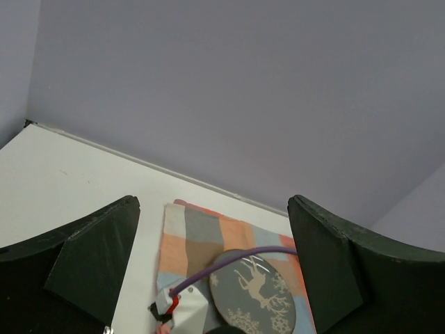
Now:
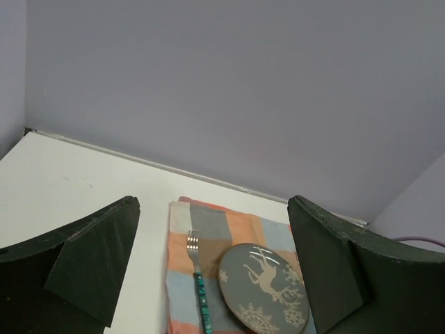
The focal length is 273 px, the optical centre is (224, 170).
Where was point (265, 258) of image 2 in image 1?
[255, 265]
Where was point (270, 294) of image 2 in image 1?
[258, 301]
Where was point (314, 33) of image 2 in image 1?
[317, 51]
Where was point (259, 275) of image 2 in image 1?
[248, 281]
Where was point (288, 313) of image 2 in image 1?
[275, 320]
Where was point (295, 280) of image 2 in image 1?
[283, 289]
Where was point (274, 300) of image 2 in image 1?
[262, 306]
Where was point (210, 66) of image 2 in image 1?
[215, 74]
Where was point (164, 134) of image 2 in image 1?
[164, 137]
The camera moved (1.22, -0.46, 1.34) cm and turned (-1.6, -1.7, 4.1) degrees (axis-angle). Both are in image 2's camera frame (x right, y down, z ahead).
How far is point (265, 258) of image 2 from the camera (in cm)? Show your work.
Same point in image 1: (255, 265)
Lens distortion: small
Corrected for the turn = (255, 265) rotated by (1.6, 1.7, -4.1) degrees = (269, 254)
Disparity in x = 269 − 265 = 4 px, too small to triangulate
Estimated depth ≈ 63.8 cm
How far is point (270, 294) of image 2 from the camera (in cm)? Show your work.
Same point in image 1: (258, 301)
Lens distortion: small
Corrected for the turn = (258, 301) rotated by (1.6, 1.7, -4.1) degrees = (275, 289)
Disparity in x = 275 − 270 = 5 px, too small to triangulate
Estimated depth ≈ 56.9 cm
